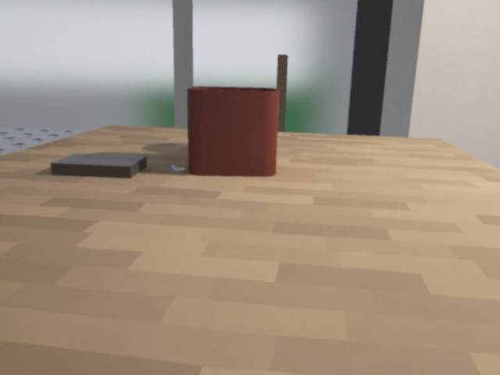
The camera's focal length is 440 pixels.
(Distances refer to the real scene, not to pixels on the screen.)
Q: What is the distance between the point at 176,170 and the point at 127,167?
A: 7.5cm
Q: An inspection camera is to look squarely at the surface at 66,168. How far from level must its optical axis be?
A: 1°
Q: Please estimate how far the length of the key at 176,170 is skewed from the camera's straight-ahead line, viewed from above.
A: 27°
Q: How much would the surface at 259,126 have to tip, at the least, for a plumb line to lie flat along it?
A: 0°
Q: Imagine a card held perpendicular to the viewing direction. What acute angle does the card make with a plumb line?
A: 15°
